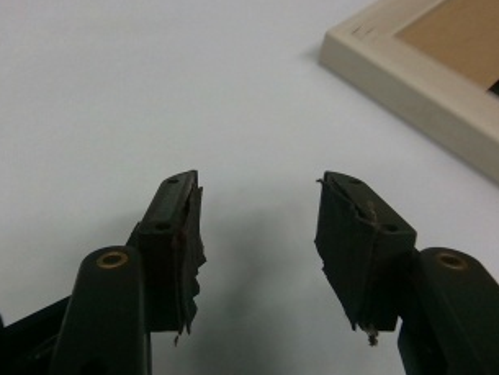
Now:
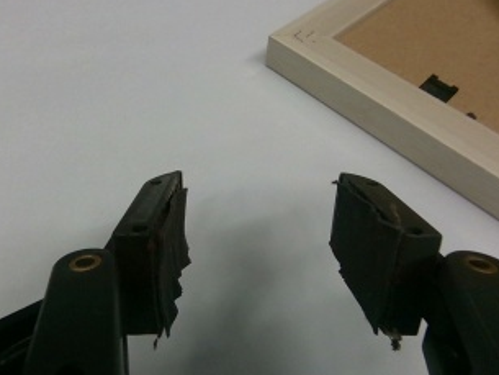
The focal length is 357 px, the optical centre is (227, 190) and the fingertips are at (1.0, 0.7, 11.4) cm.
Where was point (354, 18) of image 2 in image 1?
[414, 16]
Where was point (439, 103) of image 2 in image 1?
out of view
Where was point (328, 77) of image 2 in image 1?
[387, 78]
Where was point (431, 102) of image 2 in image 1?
out of view
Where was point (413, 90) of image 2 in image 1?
[479, 94]
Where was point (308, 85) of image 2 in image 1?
[366, 86]
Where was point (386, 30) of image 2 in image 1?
[449, 29]
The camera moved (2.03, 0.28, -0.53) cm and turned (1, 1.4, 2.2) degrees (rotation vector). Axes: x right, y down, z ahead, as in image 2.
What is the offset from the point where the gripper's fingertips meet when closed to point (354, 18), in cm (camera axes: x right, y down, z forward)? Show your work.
Match in image 1: (414, 16)
Lens distortion: small
Corrected for the turn = (414, 16) rotated by (-1, -1.4, -2.2) degrees = (395, 19)
Shift in x = 395 - 354 = 41 px
Pixels from centre = 395 - 227 = 168 px
Depth = (focal length * move right - pixels from centre * move ahead) / shift = (357 * 2.03 - 168 * (-0.53)) / 41 = (724.71 - (-89.04)) / 41 = 813.75 / 41 = 19.8 cm
Right of the camera = (x - centre x) * depth / focal length = (354 - 227) * 19.8 / 357 = 7.0 cm
Down from the camera = (y - centre y) * depth / focal length = (18 - 190) * 19.8 / 357 = -9.5 cm
Offset = (right, down, depth) - fingertips = (7.0, -9.5, 19.8) - (1.0, 0.7, 11.4) = (6.0, -10.2, 8.4) cm
Between the fingers? no
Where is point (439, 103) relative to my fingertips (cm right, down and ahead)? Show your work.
Match in image 1: out of view, so can't triangulate
Estimated depth: about 16.6 cm
Right of the camera: about 10.0 cm
Down from the camera: about -4.1 cm
Offset = (right, down, depth) - fingertips = (10.0, -4.1, 16.6) - (1.0, 0.7, 11.4) = (9.0, -4.8, 5.2) cm
Between the fingers? no
